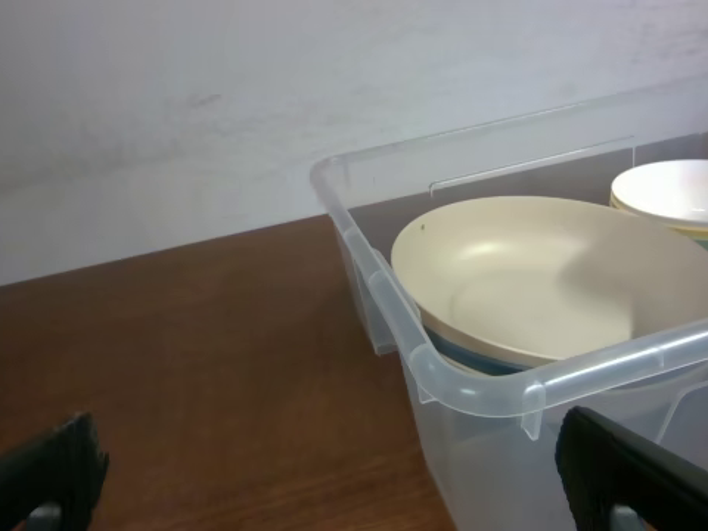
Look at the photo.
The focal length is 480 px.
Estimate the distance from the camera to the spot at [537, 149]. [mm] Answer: 415 mm
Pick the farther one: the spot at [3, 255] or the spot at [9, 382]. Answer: The spot at [3, 255]
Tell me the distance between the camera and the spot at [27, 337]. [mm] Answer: 469 mm
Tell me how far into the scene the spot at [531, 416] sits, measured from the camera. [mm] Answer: 153 mm
